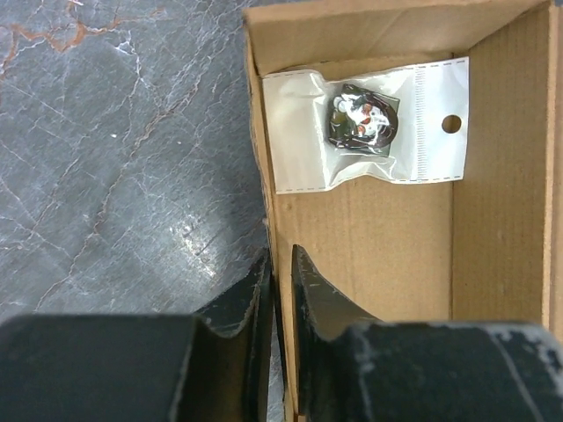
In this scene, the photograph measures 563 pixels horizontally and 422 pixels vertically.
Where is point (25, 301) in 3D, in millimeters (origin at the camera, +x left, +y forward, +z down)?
(122, 159, 42)

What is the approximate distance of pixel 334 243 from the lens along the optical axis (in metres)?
0.17

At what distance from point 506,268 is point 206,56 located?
15.9 cm

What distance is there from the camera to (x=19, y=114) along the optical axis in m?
0.15

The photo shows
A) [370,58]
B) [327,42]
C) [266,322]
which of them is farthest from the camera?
[370,58]

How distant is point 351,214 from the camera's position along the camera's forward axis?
16.6 centimetres

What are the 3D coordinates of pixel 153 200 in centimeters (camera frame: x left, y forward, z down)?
(6.2, 16.0, -0.5)

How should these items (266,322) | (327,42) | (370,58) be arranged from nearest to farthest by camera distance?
(266,322), (327,42), (370,58)

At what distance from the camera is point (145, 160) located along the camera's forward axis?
158 millimetres

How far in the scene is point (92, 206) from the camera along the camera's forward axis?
0.16m

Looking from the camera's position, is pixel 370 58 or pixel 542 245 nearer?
pixel 542 245

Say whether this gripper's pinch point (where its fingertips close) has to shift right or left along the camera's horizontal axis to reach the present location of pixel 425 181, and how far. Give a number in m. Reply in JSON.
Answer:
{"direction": "right", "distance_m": 0.065}

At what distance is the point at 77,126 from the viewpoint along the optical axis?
153mm

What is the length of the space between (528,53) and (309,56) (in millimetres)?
81

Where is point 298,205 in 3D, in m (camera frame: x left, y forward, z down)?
(-0.005, 0.163, -0.003)

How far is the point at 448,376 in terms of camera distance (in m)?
0.03

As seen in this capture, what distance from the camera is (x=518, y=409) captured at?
29mm

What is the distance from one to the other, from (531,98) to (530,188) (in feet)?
0.11

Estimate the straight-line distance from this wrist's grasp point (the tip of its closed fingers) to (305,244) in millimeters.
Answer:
21

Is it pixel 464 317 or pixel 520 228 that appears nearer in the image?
pixel 520 228

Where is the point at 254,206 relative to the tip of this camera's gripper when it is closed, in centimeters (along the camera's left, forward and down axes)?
(1.3, 1.5, -2.2)

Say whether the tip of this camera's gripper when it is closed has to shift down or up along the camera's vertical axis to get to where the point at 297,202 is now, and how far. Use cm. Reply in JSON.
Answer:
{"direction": "up", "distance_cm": 2.4}

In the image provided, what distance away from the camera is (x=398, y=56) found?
5.98 inches

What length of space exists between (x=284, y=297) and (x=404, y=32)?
125 millimetres

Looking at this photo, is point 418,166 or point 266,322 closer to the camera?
point 266,322

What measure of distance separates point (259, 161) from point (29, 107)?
106mm

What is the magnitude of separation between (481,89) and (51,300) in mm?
216
